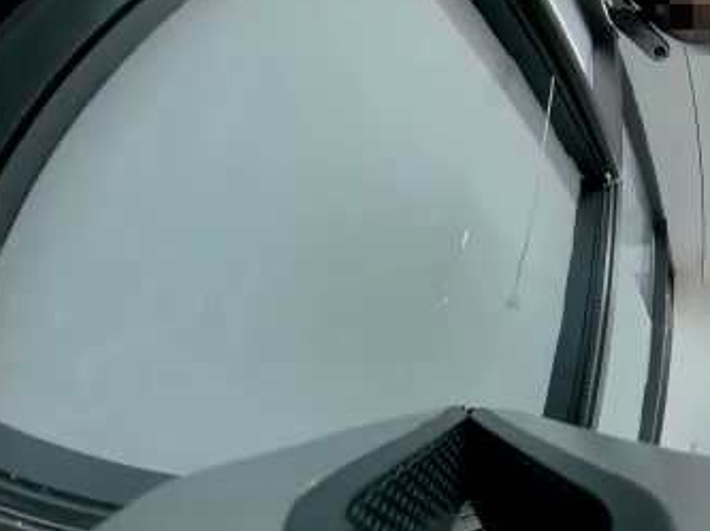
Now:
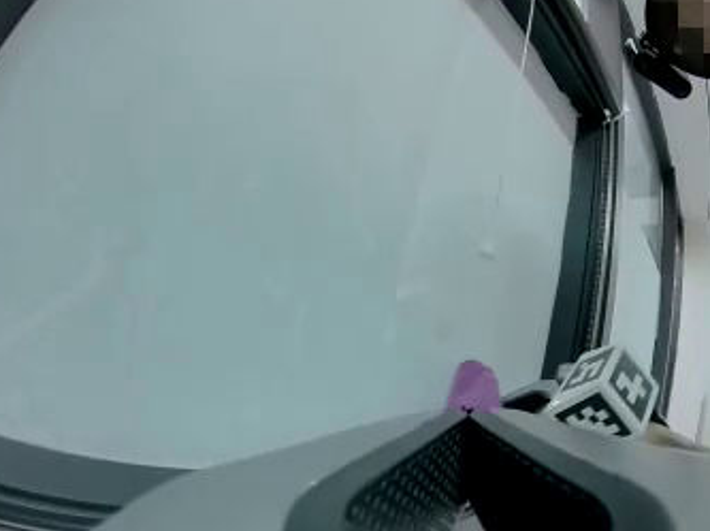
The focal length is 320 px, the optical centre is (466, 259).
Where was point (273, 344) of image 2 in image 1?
[336, 374]
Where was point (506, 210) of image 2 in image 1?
[520, 263]
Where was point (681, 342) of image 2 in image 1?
[669, 386]
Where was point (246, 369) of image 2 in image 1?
[312, 395]
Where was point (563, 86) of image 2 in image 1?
[571, 151]
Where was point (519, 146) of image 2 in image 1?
[532, 206]
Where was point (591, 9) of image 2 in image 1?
[596, 76]
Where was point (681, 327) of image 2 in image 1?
[670, 373]
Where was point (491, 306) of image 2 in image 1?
[505, 348]
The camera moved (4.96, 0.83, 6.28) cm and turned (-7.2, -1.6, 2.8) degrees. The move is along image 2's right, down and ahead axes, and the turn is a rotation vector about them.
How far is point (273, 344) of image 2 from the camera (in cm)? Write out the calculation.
Same point in image 1: (336, 374)
Lens distortion: too large to triangulate
Estimated depth ≈ 24.5 cm
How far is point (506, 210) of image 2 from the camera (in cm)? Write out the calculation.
Same point in image 1: (520, 263)
Lens distortion: small
Corrected for the turn = (520, 263) rotated by (7.2, 1.6, -2.8) degrees = (529, 220)
Shift in x = 529 − 506 = 23 px
Pixels from centre = 529 − 466 = 63 px
Depth = (focal length × move right − pixels from centre × move ahead) ÷ shift = (320 × 4.96 − 63 × 6.28) ÷ 23 = (1587.2 − 395.64) ÷ 23 = 1191.56 ÷ 23 = 51.8 cm
